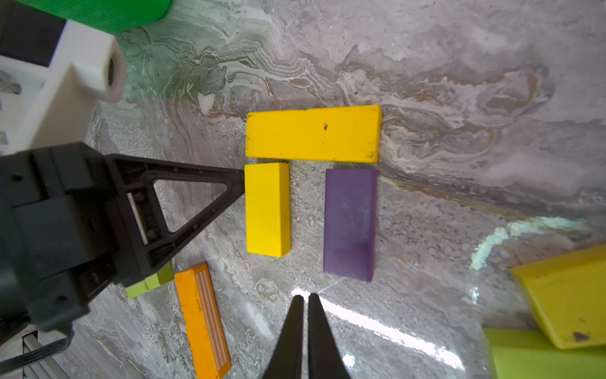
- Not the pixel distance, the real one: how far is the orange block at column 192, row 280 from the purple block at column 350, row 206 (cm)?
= 15.1
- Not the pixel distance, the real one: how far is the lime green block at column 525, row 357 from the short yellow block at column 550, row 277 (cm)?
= 3.5
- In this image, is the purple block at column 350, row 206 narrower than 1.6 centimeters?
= No
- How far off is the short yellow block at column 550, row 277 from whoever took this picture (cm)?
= 9.0
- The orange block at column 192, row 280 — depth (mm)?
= 183
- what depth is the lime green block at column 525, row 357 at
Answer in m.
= 0.094
